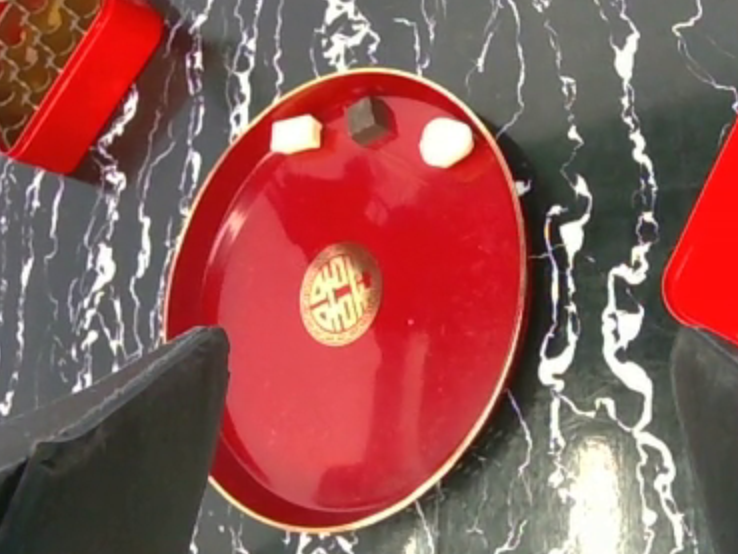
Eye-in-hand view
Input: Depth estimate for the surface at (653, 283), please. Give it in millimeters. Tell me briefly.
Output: The depth of the surface at (653, 283) is 404 mm.
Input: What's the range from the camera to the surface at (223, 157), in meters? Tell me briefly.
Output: From where the picture was taken, the surface at (223, 157) is about 0.598 m away.
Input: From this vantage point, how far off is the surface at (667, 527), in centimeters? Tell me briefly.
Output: Measured from the camera, the surface at (667, 527) is 37.8 cm away.
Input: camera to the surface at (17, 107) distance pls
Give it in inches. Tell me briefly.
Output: The distance between the lens and the surface at (17, 107) is 31.0 in.
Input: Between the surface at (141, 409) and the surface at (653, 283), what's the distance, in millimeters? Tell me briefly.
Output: The surface at (141, 409) and the surface at (653, 283) sit about 343 mm from each other.
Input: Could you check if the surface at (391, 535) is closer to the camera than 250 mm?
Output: No.
